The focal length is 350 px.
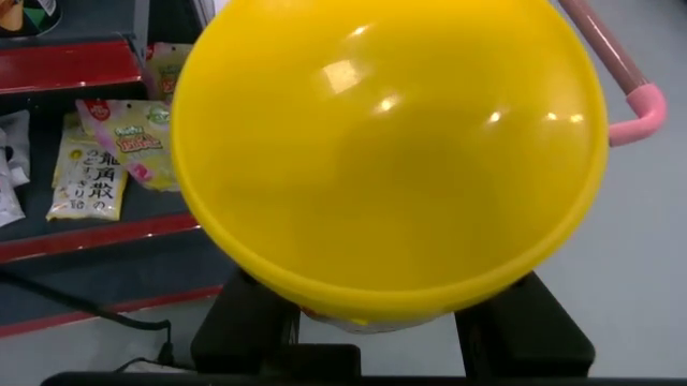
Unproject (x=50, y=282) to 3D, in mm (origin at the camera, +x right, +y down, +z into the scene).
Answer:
(-812, 261, 1030)

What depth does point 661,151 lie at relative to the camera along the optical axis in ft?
4.759

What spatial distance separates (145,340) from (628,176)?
1.828m

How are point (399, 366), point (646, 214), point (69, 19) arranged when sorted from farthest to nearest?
point (646, 214) > point (399, 366) > point (69, 19)

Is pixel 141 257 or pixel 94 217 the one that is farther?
pixel 141 257

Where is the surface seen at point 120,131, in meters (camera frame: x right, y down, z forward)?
(-0.372, -0.104, 0.623)

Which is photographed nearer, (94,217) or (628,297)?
(94,217)

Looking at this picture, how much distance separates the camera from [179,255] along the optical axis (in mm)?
1076

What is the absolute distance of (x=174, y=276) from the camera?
41.48 inches

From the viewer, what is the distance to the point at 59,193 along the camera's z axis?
2.310ft

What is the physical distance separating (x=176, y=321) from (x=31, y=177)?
57.2cm

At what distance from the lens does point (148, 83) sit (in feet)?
2.297

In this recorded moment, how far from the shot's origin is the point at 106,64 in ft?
1.232

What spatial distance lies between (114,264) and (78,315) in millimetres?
175

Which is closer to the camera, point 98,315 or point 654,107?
point 654,107

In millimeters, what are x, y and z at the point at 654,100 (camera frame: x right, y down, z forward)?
(380, -108, 423)

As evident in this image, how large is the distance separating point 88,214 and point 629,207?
172.3 centimetres

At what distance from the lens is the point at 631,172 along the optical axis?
1.414 meters

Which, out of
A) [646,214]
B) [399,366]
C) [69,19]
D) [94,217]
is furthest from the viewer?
[646,214]

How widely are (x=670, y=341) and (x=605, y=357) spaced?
0.233 m

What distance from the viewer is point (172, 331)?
3.553 feet

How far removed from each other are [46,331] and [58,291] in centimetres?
14.1

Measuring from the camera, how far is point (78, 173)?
2.369ft
